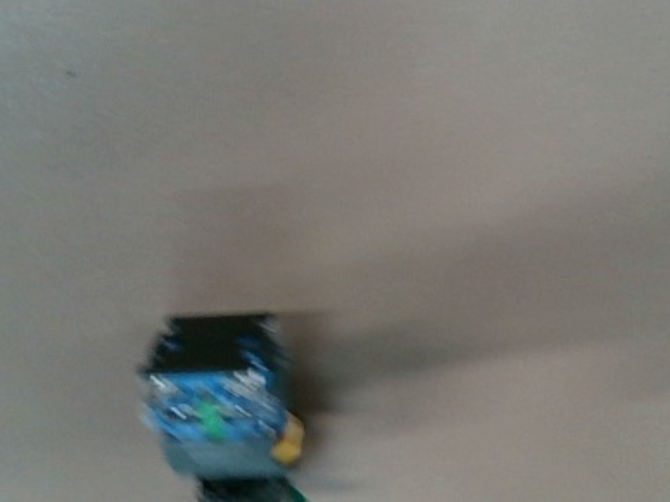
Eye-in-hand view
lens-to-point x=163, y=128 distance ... 17cm.
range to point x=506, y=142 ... 17cm.
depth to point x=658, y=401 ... 20cm.
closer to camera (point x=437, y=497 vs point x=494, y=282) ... Point x=494, y=282.
